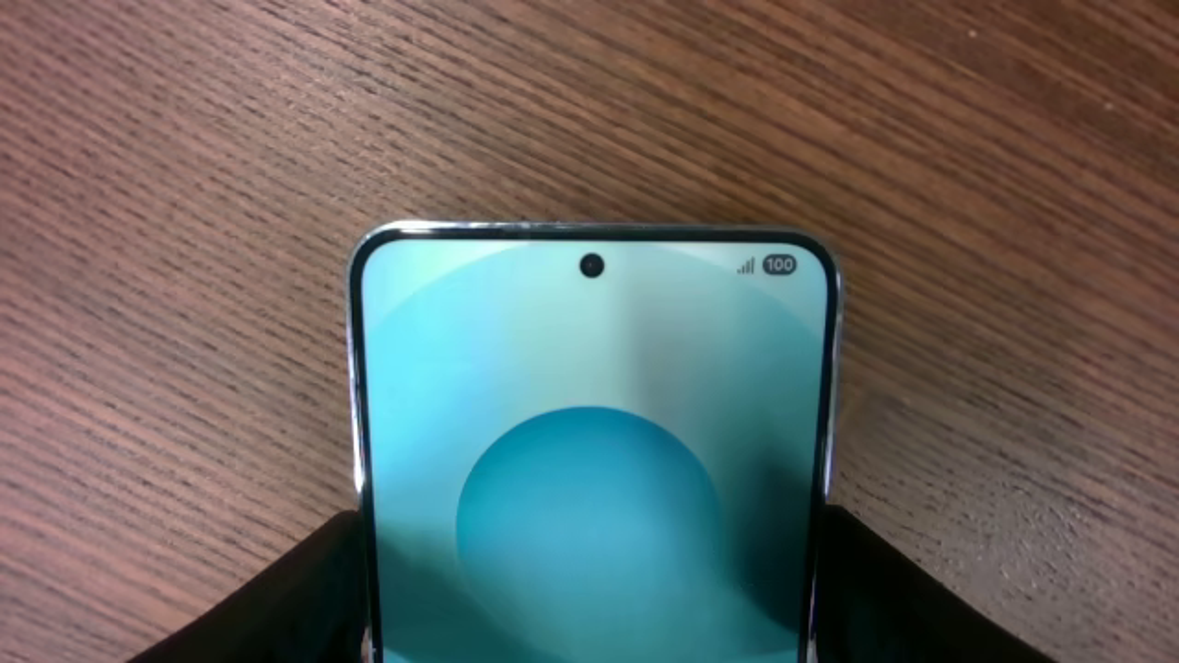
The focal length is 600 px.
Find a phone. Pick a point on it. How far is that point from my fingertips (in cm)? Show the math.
Where the fingertips would meet: at (586, 544), depth: about 9.5 cm
Phone: at (592, 365), depth: about 8.4 cm
Ahead = object depth - fingertip depth = 8.4 - 9.5 = -1.1 cm
Right of the fingertips: about 0.1 cm
Down from the fingertips: about -2.9 cm
Straight-line distance = sqrt(ahead^2 + right^2 + down^2) = sqrt((-1.1)^2 + 0.1^2 + (-2.9)^2) = 3.1 cm
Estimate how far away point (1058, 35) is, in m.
0.09
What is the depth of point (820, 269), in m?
0.08
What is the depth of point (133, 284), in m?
0.09
